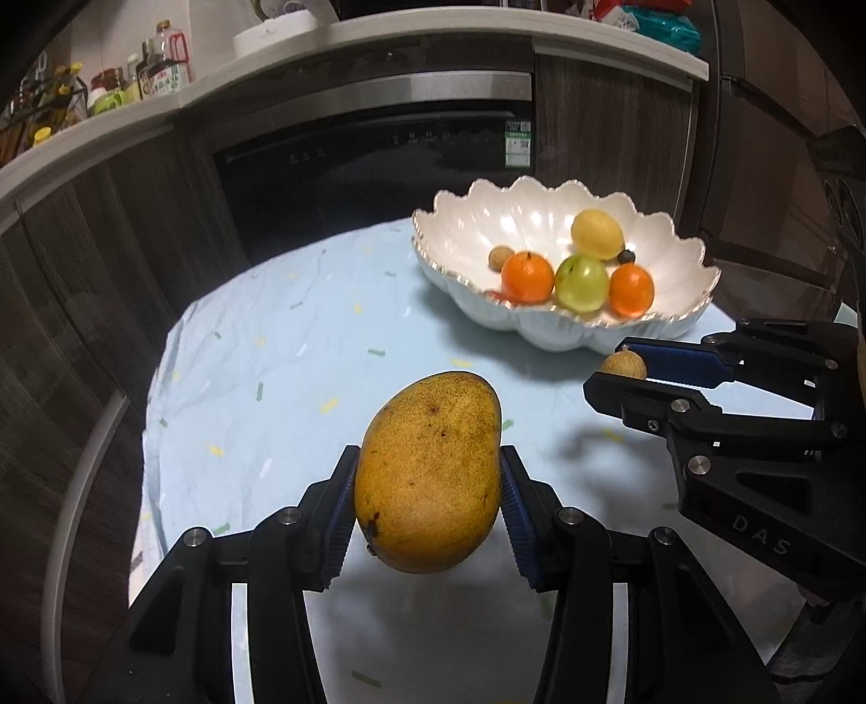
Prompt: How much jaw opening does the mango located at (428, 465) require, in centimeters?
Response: 4.4

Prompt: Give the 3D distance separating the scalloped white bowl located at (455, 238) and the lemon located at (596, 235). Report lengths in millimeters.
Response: 147

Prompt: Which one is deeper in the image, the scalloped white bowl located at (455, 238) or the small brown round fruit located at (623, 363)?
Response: scalloped white bowl

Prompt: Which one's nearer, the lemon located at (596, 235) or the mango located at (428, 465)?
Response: mango

